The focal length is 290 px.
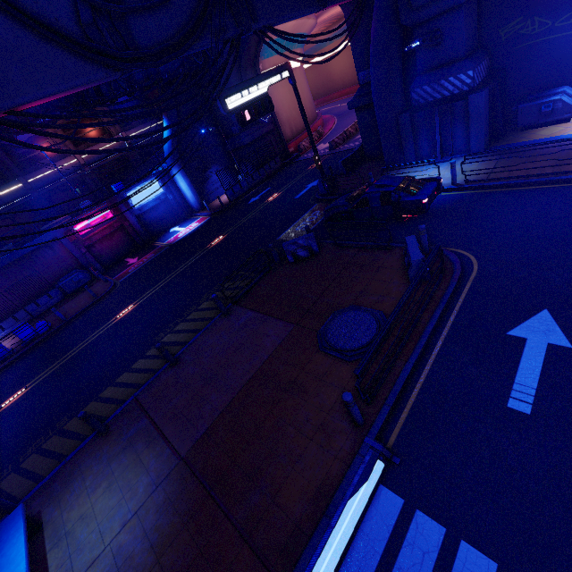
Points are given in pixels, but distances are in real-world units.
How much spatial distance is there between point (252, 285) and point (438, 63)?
14012mm

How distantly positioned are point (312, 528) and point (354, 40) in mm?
22796

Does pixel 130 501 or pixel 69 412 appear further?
pixel 69 412

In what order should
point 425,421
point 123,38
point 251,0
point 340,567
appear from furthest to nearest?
point 251,0 → point 123,38 → point 425,421 → point 340,567

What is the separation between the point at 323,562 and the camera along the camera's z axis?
192 inches

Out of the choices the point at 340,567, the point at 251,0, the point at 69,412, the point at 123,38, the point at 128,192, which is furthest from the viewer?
the point at 128,192

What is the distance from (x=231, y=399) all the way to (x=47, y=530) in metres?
5.49

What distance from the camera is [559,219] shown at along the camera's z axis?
9.12 m

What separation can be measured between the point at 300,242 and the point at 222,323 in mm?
4945

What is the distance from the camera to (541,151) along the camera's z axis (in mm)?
12375

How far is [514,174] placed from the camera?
11781 mm

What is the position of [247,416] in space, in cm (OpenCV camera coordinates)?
(-104, 352, 768)

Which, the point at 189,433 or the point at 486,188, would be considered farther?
the point at 486,188

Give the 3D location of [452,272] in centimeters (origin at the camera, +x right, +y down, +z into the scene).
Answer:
(518, -43, 888)

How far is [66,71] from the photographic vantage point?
23.2 feet

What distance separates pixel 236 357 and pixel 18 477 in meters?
8.29

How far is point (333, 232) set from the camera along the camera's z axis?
14414 mm

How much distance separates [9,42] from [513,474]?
43.8 ft

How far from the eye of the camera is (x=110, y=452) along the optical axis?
338 inches

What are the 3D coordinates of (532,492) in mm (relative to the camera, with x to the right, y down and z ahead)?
(4019, 3362, 4668)

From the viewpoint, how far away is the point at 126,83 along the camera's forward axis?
1966 centimetres

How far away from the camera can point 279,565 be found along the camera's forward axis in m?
5.03

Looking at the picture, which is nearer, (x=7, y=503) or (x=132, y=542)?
(x=132, y=542)
